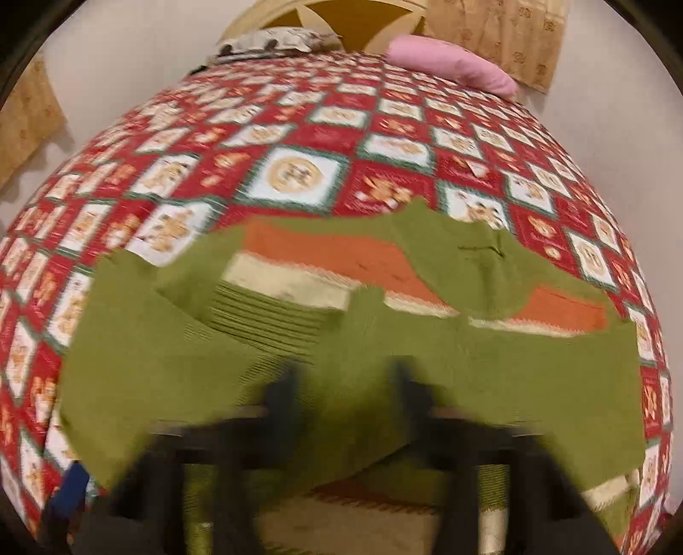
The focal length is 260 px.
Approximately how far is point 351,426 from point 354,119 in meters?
0.38

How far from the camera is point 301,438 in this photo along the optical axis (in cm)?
10.3

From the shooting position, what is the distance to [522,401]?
130mm

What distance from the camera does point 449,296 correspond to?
17.0 cm

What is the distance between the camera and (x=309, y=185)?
0.23 metres

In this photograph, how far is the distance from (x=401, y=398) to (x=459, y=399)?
0.221 feet

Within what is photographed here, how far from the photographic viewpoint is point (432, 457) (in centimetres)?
6.2

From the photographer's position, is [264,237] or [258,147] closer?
[264,237]

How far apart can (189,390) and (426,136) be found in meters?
0.40

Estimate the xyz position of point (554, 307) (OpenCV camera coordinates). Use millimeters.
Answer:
(179, 11, 172)

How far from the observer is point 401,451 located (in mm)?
103

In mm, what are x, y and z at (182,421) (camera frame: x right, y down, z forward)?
(-77, 60, 97)

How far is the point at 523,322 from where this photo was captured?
16.2 centimetres

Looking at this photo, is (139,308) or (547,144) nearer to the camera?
(139,308)

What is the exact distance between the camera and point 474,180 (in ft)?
0.85

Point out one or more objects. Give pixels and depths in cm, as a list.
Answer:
- sweater (299, 325): 14.0 cm

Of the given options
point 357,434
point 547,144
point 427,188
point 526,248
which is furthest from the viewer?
point 547,144

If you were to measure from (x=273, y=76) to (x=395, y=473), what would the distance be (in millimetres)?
824
